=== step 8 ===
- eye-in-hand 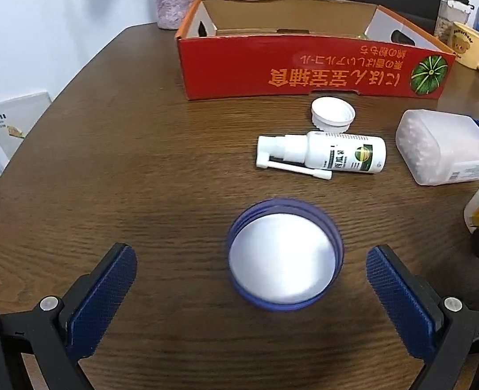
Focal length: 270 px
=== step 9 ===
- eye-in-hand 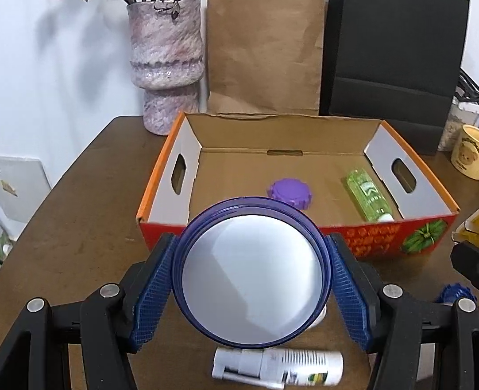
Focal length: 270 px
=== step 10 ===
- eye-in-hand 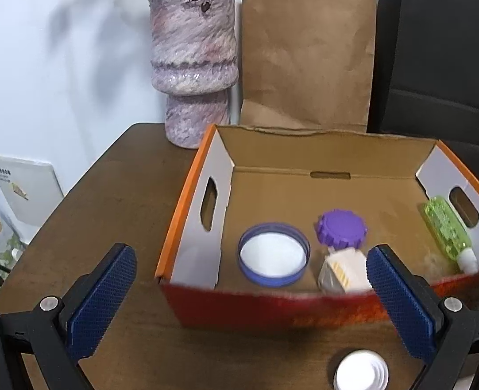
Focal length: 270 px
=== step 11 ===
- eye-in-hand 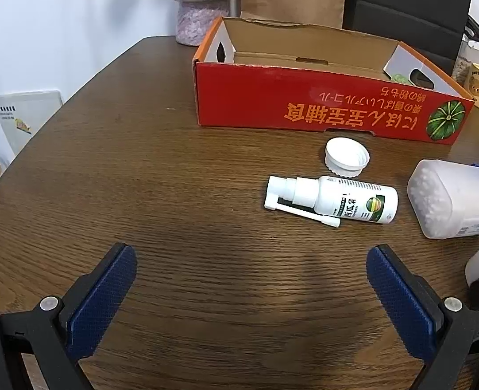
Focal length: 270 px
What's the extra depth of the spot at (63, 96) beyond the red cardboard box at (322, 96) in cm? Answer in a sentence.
The spot at (63, 96) is more remote from the camera than the red cardboard box at (322, 96) by 44.2 cm.
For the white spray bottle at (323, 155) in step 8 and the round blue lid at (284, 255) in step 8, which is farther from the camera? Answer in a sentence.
Of the white spray bottle at (323, 155) in step 8 and the round blue lid at (284, 255) in step 8, the camera is farther from the white spray bottle.
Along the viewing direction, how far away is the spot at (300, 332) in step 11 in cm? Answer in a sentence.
The distance from the camera to the spot at (300, 332) in step 11 is 13.9 cm.
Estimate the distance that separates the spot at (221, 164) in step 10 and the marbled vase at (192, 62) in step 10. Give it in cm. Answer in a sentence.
The marbled vase at (192, 62) in step 10 lies at a distance from the spot at (221, 164) in step 10 of about 13.8 cm.
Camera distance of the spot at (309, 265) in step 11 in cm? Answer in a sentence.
Along the camera's viewing axis, the spot at (309, 265) in step 11 is 16.9 cm out.
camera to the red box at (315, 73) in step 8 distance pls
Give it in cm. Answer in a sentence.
In camera coordinates, the red box at (315, 73) in step 8 has a depth of 24.7 cm.
